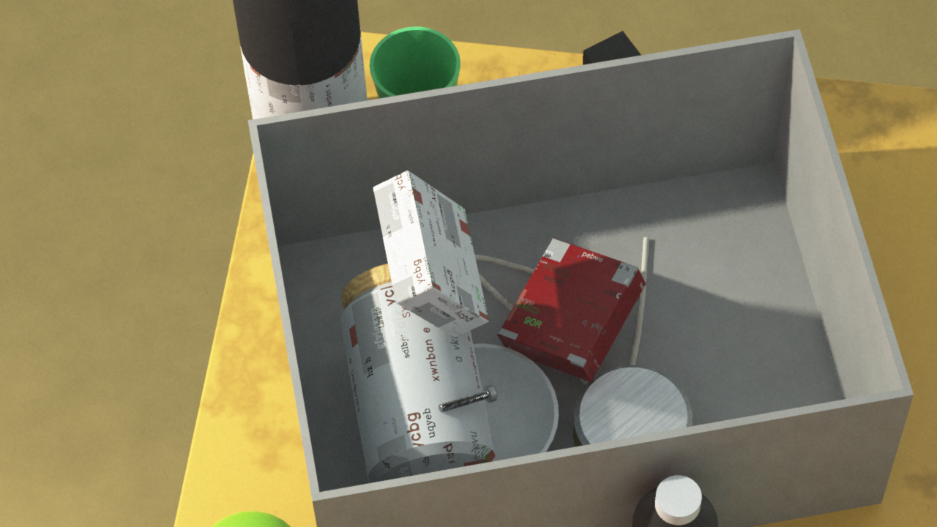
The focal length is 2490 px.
[request] The box near x=572, y=309 — depth? Roughly is fine. Reply in plain English.
[reply] Close to 1.8 meters.
[request] i need the depth for the bolt near x=471, y=399
Roughly is fine. Reply in plain English.
[reply] 1.7 meters.
[request] How much distance separates the camera from the jar near x=409, y=385? Roughly is fine. Reply in plain English.
[reply] I'd say 1.7 meters.
[request] How far off is the point at x=651, y=45 from whoever took this picture? Roughly is fine. Reply in plain English.
[reply] 2.8 meters, roughly.
[request] Which is the more distant of the point at x=375, y=415 and the point at x=206, y=315? Reply in plain English.
[reply] The point at x=206, y=315, by depth.
[request] Estimate how far from the lens the point at x=640, y=64 is. Roughly is fine. Reply in plain English.
[reply] Approximately 1.8 meters.
[request] How far is the point at x=423, y=109 from me, looking through this camera? Roughly is fine. Reply in plain English.
[reply] Somewhere near 1.8 meters.
